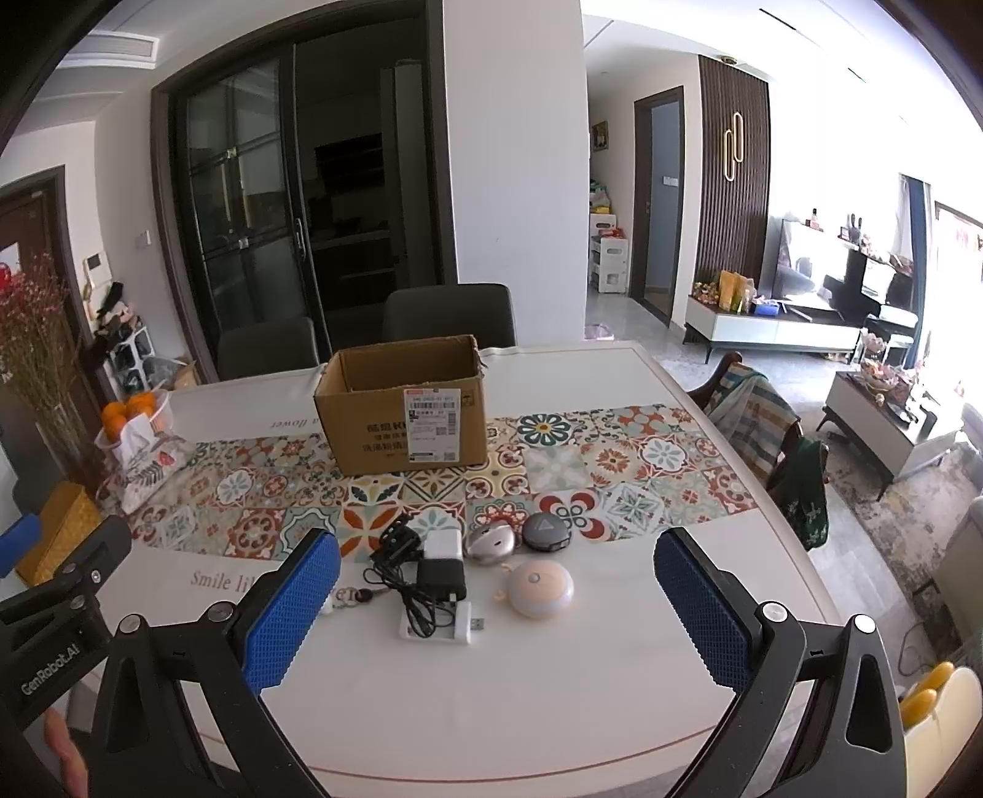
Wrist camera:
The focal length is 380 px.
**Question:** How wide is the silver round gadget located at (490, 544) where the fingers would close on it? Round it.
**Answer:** The silver round gadget located at (490, 544): about 0.06 m.

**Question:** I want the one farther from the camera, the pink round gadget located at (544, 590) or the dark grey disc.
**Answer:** The dark grey disc is the farther one.

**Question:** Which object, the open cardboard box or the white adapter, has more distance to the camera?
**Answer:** It would be the open cardboard box.

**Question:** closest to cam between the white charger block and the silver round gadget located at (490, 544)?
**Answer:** The white charger block, it seems.

